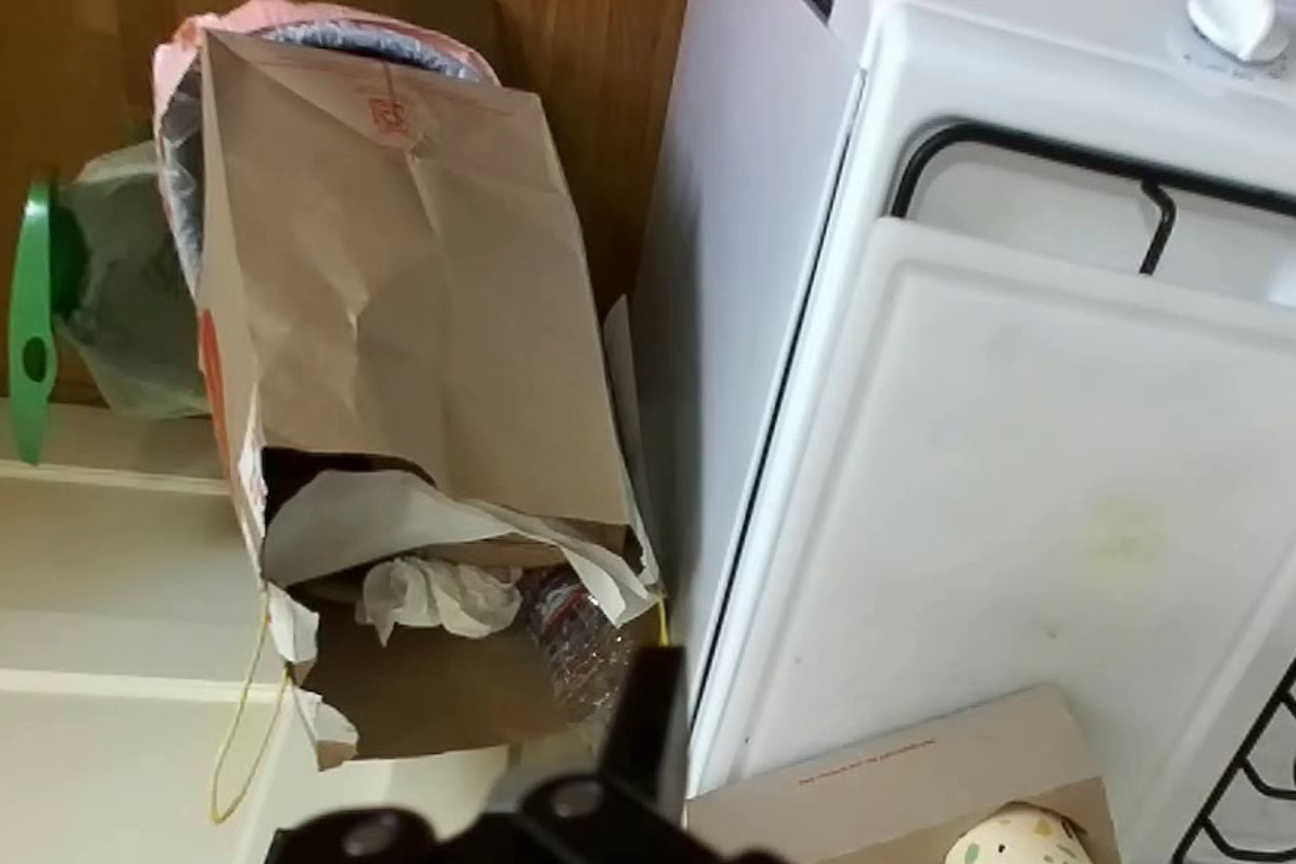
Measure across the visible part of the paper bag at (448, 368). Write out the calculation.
True size: about 23.5 cm
Edge pixels: (217, 420), (598, 335)
Apparent size = sqrt((598 - 217)^2 + (420 - 335)^2) = 390 px
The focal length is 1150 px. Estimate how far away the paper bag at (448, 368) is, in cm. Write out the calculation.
Depth = focal length * true size / apparent size = 1150 * 23.5 / 390 = 69.3 cm
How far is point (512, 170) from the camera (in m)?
0.77
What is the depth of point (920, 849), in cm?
58.6
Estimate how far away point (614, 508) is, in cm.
71.0
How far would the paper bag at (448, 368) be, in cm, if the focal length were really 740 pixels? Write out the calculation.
Depth = focal length * true size / apparent size = 740 * 23.5 / 390 = 44.6 cm
